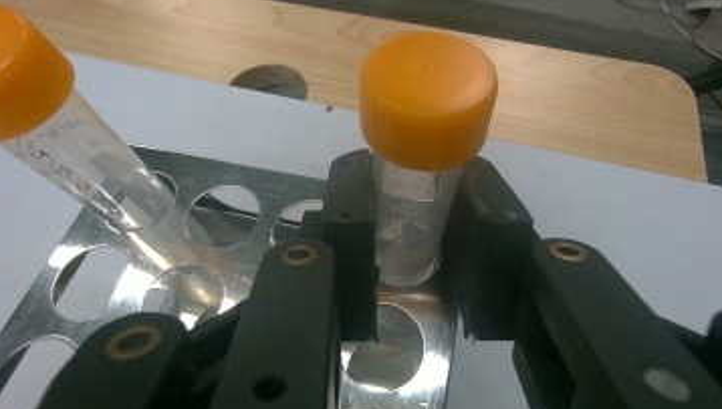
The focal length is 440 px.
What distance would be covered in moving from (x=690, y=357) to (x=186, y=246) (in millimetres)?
90

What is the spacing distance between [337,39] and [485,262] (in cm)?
24.6

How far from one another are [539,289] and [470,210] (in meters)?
0.018

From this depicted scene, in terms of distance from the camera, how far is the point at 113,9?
0.313 meters

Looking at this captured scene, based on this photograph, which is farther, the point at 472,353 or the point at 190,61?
the point at 190,61

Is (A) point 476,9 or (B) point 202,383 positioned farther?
(A) point 476,9

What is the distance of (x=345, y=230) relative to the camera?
0.076 m

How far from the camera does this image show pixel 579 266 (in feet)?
0.222

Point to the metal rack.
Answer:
(101, 293)

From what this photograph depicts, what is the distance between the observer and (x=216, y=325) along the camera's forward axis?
6.9cm

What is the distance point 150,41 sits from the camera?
29.4 cm

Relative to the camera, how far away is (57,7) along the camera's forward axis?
316mm

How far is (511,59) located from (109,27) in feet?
0.891

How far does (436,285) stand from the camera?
0.092 meters

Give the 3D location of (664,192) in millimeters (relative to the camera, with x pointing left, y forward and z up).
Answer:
(-142, 199, 6)

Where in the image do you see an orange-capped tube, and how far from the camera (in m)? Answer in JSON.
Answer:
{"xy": [414, 168], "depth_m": 0.061}

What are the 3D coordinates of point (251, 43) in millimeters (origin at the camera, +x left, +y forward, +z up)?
(72, 290, 107)

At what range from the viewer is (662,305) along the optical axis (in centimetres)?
17.4

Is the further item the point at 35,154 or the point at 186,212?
the point at 186,212
